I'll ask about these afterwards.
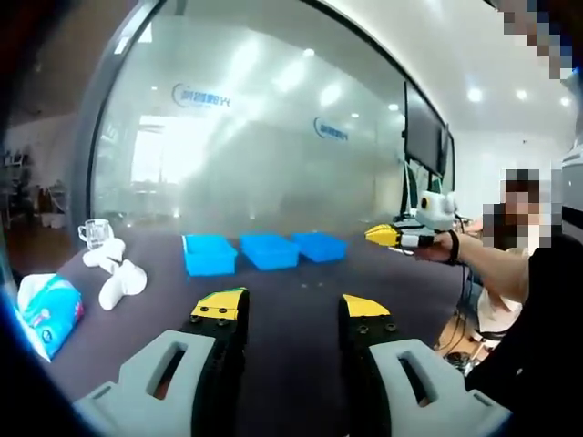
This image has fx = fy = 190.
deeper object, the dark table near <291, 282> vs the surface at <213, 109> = The surface at <213, 109>
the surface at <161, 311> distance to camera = 21.9 cm
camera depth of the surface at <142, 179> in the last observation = 50.2 cm
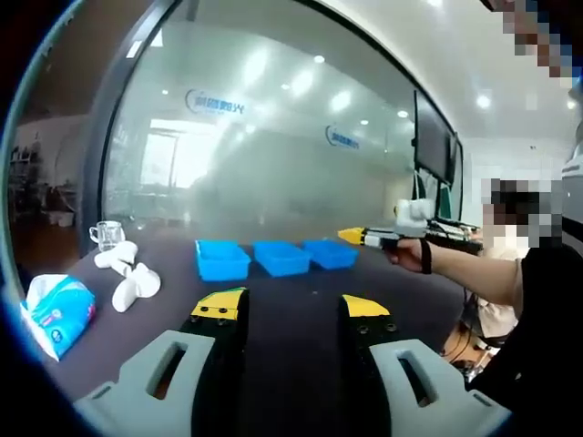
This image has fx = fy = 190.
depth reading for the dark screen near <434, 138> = 78.5 cm
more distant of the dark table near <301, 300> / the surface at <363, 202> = The surface at <363, 202>
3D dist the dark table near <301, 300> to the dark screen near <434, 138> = 102.3 cm
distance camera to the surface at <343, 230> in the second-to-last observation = 107.8 cm
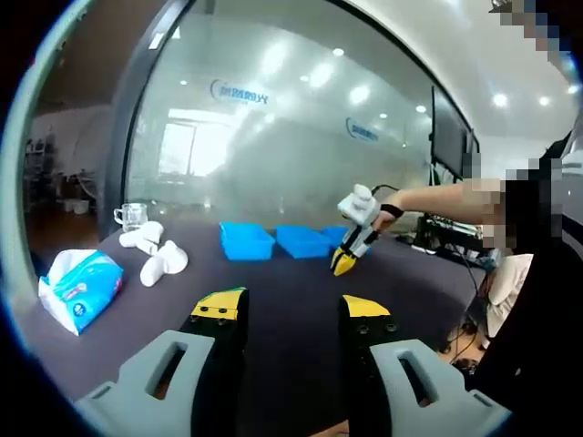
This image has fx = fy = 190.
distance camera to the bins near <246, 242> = 43.9 cm
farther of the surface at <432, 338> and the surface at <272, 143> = The surface at <272, 143>
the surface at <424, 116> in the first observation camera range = 79.8 cm
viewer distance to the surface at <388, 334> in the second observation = 6.3 cm
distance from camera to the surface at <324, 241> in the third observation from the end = 68.6 cm
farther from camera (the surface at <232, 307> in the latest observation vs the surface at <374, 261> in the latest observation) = The surface at <374, 261> in the latest observation
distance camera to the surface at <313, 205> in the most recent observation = 87.0 cm
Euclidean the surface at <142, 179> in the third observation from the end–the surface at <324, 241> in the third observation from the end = 69.8 cm
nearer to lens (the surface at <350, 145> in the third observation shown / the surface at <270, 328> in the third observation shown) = The surface at <270, 328> in the third observation shown
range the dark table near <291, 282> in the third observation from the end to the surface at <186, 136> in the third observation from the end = 59.5 cm
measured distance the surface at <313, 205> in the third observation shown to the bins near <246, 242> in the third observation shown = 48.5 cm
